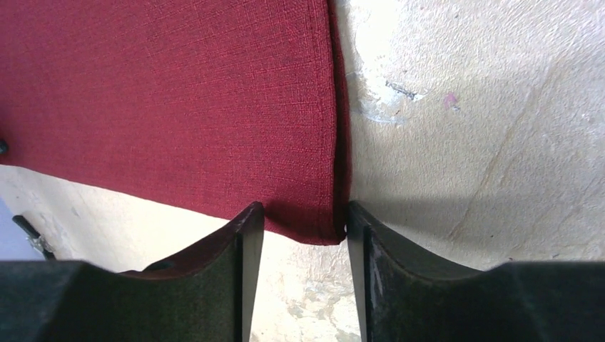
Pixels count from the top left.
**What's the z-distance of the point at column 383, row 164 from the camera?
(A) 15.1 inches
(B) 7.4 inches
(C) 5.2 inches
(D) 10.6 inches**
(C)

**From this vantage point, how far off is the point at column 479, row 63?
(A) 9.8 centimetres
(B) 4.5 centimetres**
(A)

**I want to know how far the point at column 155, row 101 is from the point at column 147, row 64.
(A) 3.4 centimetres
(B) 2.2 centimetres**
(B)

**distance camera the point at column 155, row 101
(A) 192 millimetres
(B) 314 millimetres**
(A)

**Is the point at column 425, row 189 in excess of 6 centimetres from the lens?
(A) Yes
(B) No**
(A)

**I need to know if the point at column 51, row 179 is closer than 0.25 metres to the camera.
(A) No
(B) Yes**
(A)

